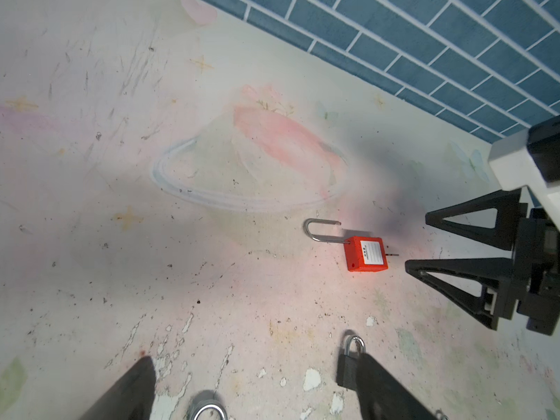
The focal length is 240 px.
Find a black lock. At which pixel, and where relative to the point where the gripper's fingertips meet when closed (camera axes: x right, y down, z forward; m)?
(344, 376), offset (0.077, 0.101, 0.149)

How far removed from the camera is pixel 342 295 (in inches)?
11.16

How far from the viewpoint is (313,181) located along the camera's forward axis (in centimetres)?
33.0

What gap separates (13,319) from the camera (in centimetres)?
14.3

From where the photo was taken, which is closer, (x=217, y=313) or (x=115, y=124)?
(x=217, y=313)

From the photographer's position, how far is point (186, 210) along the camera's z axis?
0.233 m

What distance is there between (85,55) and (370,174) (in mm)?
394

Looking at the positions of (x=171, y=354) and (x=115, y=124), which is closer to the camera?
(x=171, y=354)

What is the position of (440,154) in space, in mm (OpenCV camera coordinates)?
(307, -98, 512)

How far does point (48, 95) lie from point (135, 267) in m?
0.181

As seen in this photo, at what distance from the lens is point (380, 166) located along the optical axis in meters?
0.410

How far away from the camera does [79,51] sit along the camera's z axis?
0.244 m

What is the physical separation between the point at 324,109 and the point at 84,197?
34.5 cm

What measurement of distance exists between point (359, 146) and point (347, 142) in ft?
0.084

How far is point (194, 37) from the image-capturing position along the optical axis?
0.328 metres

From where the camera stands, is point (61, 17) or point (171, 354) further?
point (61, 17)

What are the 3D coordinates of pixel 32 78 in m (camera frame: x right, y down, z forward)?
(-0.240, -0.119, 0.211)

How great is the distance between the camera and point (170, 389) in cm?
17.2
